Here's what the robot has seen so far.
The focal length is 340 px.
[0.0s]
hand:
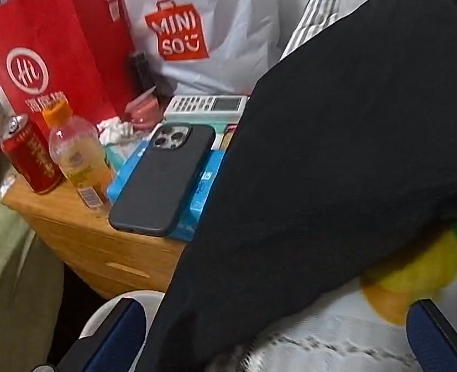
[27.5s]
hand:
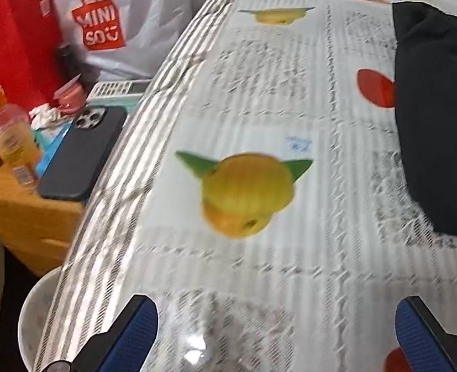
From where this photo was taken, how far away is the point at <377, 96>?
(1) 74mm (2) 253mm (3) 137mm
(2)
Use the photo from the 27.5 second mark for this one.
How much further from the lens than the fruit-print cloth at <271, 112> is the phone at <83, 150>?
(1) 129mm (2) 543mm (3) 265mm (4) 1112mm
(1)
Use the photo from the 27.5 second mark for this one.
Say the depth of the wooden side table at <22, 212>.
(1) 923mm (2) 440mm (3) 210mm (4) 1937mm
(2)
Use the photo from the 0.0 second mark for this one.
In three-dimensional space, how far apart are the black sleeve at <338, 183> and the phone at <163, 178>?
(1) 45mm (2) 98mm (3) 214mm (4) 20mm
(3)
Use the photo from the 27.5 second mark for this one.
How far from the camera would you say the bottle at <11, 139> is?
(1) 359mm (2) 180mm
(1)
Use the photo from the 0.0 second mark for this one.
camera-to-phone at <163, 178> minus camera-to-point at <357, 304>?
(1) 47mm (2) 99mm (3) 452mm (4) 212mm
(4)
